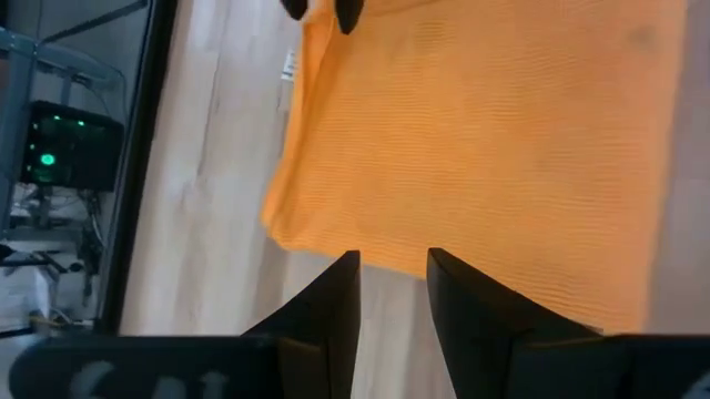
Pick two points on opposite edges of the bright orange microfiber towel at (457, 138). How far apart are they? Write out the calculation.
Actual size: about 19.2 cm
Edge pixels: (292, 115), (664, 167)
Size in pixels = sqrt((664 - 292)^2 + (167 - 115)^2) = 376 px
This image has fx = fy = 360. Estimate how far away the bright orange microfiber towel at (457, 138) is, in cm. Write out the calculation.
Depth = focal length * actual size / size in pixels = 360 * 19.2 / 376 = 18.4 cm
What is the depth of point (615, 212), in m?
0.137
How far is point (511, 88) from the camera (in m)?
0.164
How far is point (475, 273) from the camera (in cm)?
8.6
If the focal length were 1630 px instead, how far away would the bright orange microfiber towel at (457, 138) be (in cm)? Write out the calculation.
Depth = focal length * actual size / size in pixels = 1630 * 19.2 / 376 = 83.2 cm
